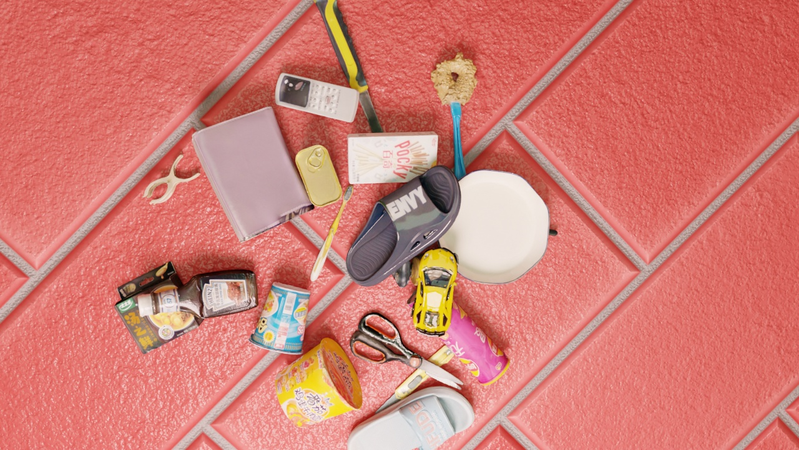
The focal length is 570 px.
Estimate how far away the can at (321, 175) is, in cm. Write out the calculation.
Opposite edges: (307, 147), (329, 204)
Actual size parallel to the image plane ~ 10.7 cm
Apparent size = sqrt((329 - 307)**2 + (204 - 147)**2) = 61 px
Distance from the camera = focal length * actual size / apparent size = 570 * 10.7 / 61 = 100.0 cm
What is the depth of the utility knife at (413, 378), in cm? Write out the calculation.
Opposite edges: (375, 412), (450, 349)
Actual size parallel to the image plane ~ 18.6 cm
Apparent size = sqrt((450 - 375)**2 + (412 - 349)**2) = 98 px
Distance from the camera = focal length * actual size / apparent size = 570 * 18.6 / 98 = 108.2 cm
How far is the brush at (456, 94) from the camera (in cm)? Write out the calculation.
Opposite edges: (438, 63), (465, 174)
Actual size parallel to the image plane ~ 20.7 cm
Apparent size = sqrt((465 - 438)**2 + (174 - 63)**2) = 114 px
Distance from the camera = focal length * actual size / apparent size = 570 * 20.7 / 114 = 103.5 cm
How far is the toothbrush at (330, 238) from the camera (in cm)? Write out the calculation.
Opposite edges: (352, 185), (312, 281)
Actual size parallel to the image plane ~ 19.0 cm
Apparent size = sqrt((352 - 312)**2 + (281 - 185)**2) = 104 px
Distance from the camera = focal length * actual size / apparent size = 570 * 19.0 / 104 = 104.1 cm
